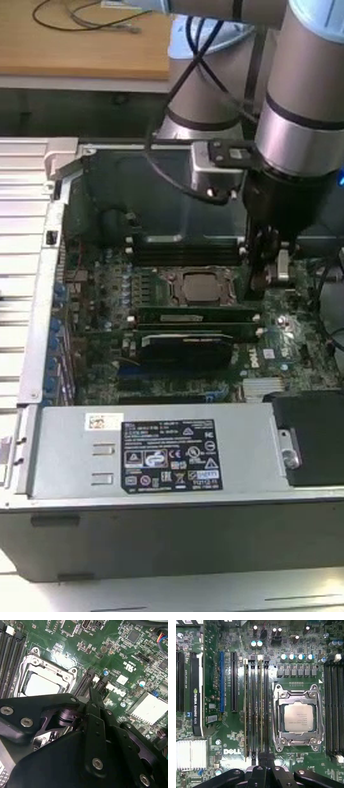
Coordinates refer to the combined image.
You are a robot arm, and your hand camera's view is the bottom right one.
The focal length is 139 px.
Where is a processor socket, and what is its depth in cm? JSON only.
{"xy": [297, 718], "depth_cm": 20.6}
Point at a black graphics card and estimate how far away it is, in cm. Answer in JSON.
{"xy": [196, 697], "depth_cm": 14.2}
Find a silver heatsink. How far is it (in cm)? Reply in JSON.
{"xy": [190, 754], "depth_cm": 19.9}
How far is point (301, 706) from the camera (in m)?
0.21
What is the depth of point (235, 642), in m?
0.21
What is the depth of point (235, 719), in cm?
21.2
